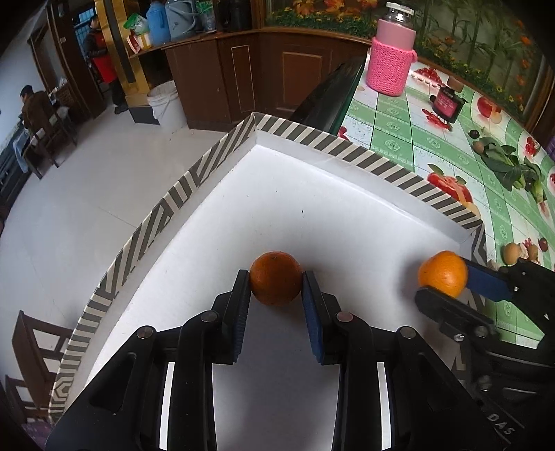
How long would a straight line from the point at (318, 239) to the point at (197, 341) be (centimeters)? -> Approximately 10.8 centimeters.
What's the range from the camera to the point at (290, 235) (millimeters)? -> Approximately 150 millimeters.
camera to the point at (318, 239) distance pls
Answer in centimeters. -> Approximately 14.9 centimeters.
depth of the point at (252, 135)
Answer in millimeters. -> Approximately 179 millimeters.
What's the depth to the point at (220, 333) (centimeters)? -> Approximately 7.2 centimeters.
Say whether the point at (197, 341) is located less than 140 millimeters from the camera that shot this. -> Yes.
